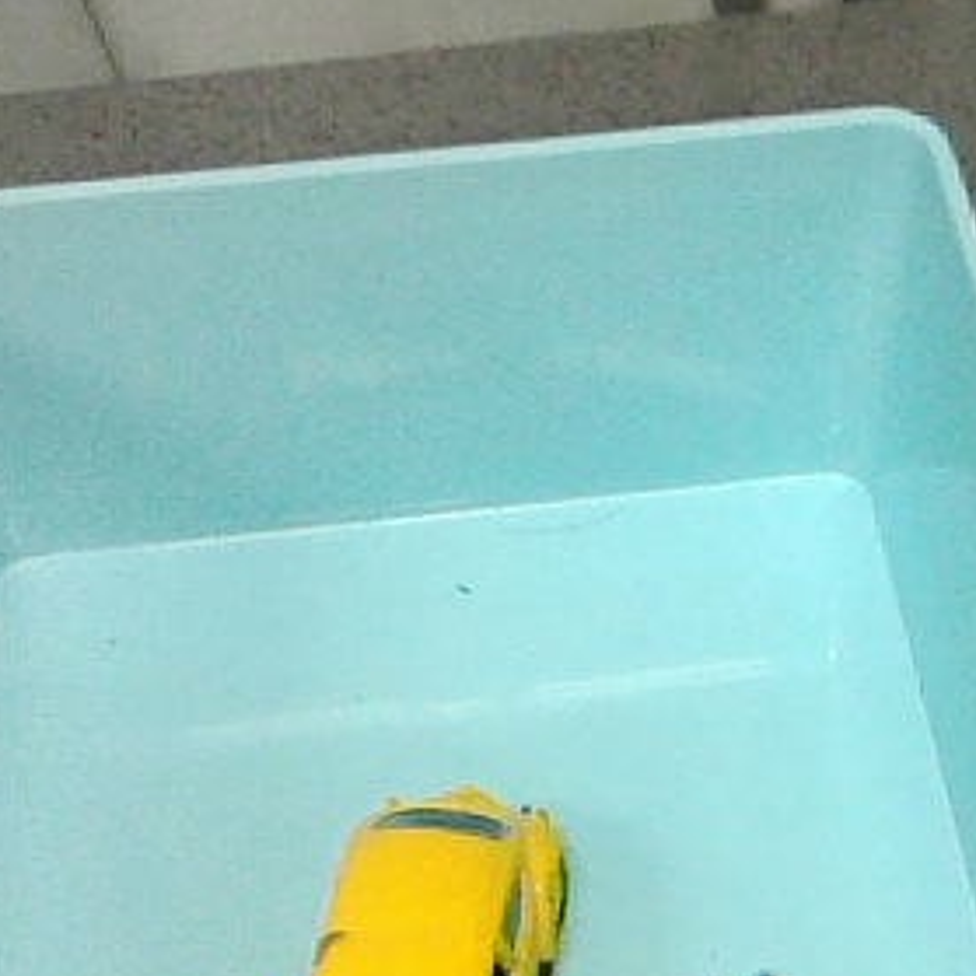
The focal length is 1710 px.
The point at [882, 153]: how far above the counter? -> Approximately 10.1 cm.
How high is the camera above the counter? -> Approximately 32.5 cm.
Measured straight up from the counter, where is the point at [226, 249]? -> Approximately 9.1 cm.
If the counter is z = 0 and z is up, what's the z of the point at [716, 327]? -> Approximately 5.8 cm.
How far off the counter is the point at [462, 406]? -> Approximately 4.1 cm.
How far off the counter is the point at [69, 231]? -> Approximately 9.7 cm.
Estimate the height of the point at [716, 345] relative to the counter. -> Approximately 5.3 cm.
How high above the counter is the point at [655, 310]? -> Approximately 6.4 cm.
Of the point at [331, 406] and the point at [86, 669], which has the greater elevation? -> The point at [331, 406].
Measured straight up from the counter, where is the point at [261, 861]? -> Approximately 0.0 cm.
